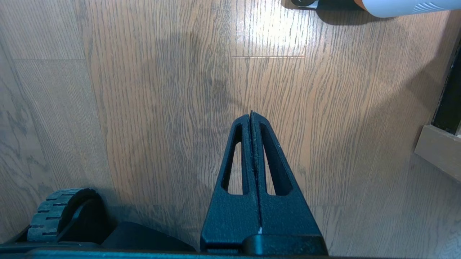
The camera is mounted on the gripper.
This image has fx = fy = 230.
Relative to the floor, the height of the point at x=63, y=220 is 10.6 centimeters.
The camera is 41.6 centimeters above the floor.
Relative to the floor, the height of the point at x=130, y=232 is 4.0 centimeters.
